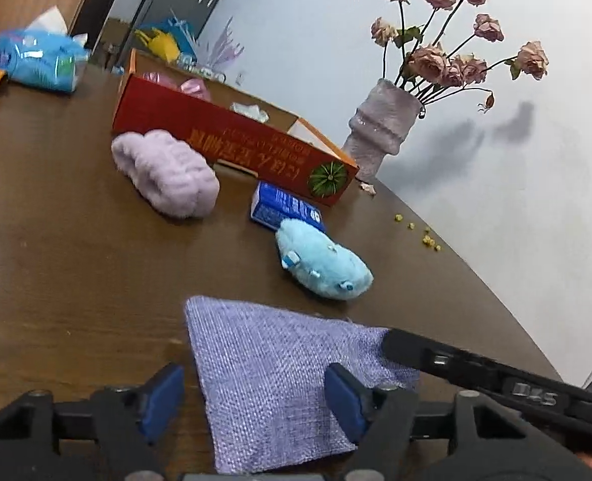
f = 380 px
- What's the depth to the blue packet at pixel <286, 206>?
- 37.4 cm
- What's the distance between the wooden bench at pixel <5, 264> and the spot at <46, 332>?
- 5.2 cm
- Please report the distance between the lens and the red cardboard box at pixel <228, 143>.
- 43.7 cm
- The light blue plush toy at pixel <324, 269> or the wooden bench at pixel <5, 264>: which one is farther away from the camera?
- the light blue plush toy
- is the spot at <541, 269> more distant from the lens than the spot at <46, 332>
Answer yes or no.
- yes
